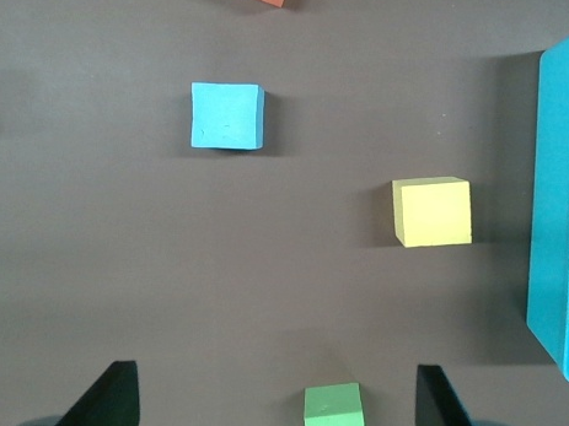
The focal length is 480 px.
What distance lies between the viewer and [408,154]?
49.7 centimetres

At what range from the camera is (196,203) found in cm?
52.1

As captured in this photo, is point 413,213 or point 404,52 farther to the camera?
point 404,52

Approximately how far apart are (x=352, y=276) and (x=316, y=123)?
0.562 feet

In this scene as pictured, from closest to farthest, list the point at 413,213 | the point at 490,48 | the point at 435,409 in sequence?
the point at 435,409, the point at 413,213, the point at 490,48

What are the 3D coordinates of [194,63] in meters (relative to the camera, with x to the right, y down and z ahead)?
(-0.093, -0.157, 0.498)

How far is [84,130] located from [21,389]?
310mm

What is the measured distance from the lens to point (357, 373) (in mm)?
539

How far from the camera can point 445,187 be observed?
1.442 ft

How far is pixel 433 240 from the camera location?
0.45 metres

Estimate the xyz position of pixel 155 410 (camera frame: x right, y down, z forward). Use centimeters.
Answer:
(-14.8, 22.9, 56.2)

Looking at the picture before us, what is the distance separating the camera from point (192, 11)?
1.609ft

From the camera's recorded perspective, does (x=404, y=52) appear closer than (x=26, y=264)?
Yes

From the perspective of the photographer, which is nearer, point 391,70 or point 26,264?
point 391,70

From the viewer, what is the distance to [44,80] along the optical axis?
1.678 feet

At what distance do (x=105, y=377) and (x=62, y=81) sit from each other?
45.2 centimetres

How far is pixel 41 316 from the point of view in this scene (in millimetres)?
553

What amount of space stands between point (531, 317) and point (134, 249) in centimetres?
43.8

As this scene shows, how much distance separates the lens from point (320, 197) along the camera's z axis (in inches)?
20.10

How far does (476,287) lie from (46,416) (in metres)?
0.52

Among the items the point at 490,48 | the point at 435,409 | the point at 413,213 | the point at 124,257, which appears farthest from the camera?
the point at 124,257

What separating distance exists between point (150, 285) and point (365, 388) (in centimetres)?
26.9

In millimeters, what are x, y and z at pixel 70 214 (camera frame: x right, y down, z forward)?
(-233, 1, 532)
